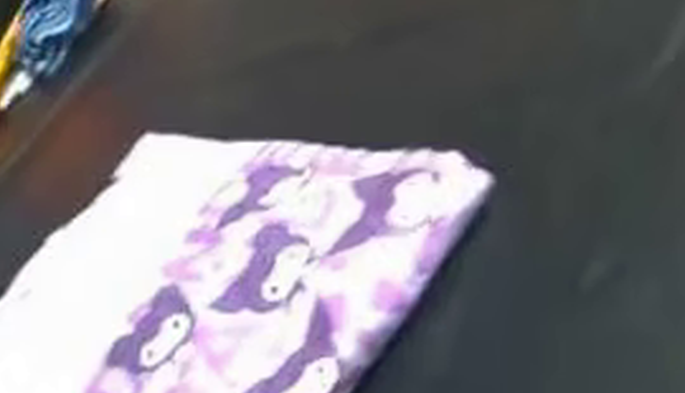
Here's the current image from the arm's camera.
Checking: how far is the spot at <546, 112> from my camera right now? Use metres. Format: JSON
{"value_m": 0.400}
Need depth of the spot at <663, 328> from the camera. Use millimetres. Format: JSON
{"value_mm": 278}
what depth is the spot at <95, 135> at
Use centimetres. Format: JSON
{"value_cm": 71.4}
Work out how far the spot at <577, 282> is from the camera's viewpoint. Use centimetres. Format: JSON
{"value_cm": 31.3}
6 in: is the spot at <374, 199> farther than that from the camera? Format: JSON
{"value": true}
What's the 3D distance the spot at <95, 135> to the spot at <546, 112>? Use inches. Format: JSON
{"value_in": 17.3}
